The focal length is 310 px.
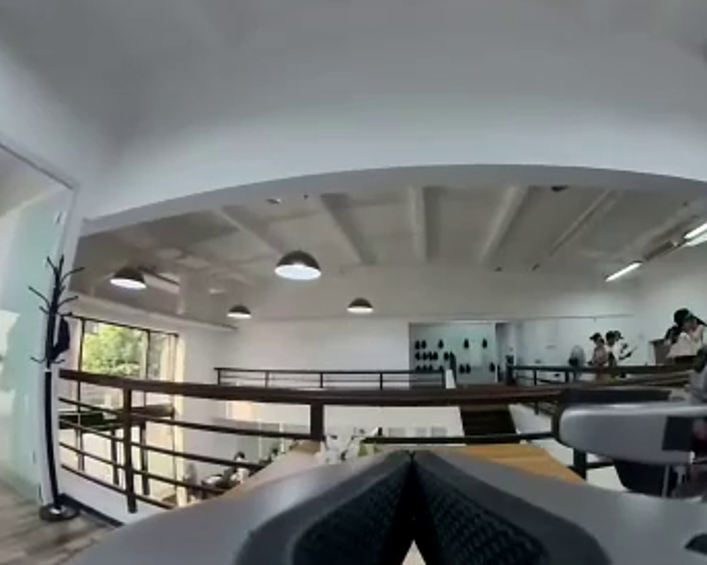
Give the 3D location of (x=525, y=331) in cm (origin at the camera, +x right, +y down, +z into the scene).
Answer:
(350.3, 100.9, 567.9)

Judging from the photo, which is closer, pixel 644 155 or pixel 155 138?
pixel 644 155

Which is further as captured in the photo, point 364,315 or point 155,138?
point 364,315

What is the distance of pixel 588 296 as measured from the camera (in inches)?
220.58

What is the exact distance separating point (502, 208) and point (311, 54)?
3.95 meters

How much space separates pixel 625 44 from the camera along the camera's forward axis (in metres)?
1.56

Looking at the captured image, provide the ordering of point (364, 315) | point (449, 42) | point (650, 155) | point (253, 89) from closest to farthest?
point (650, 155), point (449, 42), point (253, 89), point (364, 315)

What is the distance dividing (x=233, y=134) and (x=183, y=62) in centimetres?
136.4

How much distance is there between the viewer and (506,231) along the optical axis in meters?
5.33

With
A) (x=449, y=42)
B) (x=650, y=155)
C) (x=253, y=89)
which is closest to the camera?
(x=650, y=155)

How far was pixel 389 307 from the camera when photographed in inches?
267.42

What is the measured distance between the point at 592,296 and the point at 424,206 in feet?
14.30

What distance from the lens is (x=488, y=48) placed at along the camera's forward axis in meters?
1.79

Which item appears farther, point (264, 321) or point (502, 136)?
point (264, 321)

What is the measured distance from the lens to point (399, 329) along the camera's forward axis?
6618 millimetres

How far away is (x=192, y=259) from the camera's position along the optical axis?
252.07 inches

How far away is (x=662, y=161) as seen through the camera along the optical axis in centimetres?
129.4

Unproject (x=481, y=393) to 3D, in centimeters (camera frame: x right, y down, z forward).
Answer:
(58.4, 51.8, 129.4)

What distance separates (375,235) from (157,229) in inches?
163.03

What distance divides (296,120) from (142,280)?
12.679 ft

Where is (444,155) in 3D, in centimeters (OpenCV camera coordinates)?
(49.2, -72.3, 162.0)

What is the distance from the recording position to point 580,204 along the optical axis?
4.11 meters

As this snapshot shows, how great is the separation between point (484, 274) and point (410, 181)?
535.5 cm
